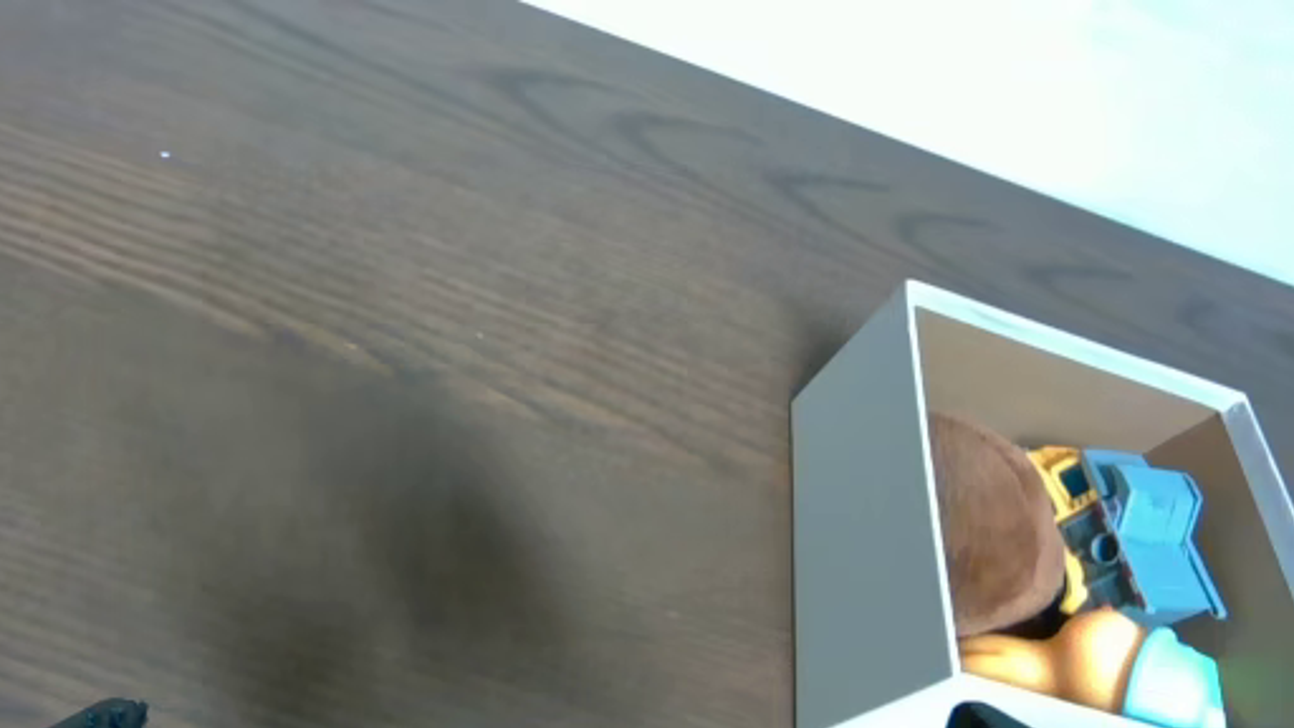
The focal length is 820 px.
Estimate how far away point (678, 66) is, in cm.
58.3
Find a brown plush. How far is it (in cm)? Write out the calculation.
Location: (999, 534)
Opposite edges: (983, 427), (1015, 622)
Apparent size = √((1015 − 983)² + (622 − 427)²) = 198 px
Real size ≈ 8.1 cm
Depth = focal length × real size / apparent size = 820 × 8.1 / 198 = 33.5 cm
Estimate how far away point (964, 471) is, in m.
0.334
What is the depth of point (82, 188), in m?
0.395
